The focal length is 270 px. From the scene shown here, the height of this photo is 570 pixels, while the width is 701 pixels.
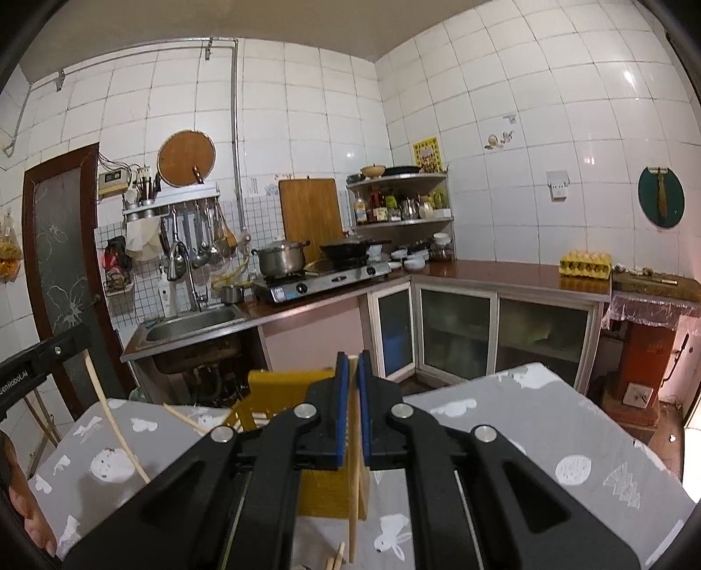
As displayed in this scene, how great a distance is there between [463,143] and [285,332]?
1.68 meters

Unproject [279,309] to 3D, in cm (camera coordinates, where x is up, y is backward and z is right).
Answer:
(-9.4, -116.6, -31.8)

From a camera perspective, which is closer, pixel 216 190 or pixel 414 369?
pixel 216 190

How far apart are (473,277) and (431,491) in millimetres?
1380

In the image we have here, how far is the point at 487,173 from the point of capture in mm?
1520

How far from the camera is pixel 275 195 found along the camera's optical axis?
5.344 ft

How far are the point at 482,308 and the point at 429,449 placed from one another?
131.5 cm

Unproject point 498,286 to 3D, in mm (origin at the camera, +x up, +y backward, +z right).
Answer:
(9, -1106, 669)

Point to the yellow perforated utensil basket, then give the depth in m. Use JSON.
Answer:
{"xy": [280, 394], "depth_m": 0.283}

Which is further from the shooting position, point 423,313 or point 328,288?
point 423,313

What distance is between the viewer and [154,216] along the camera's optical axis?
1112 millimetres

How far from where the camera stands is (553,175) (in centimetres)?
115.5

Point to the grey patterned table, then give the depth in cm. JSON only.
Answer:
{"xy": [504, 421], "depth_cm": 33.7}

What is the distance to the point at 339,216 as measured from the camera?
189.8 centimetres

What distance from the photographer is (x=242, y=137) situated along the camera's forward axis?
1.44 metres

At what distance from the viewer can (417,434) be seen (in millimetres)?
68

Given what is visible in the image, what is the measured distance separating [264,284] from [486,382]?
3.645 ft

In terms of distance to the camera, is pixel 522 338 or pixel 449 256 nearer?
pixel 522 338

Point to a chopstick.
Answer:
(184, 418)

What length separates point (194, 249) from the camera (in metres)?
1.32
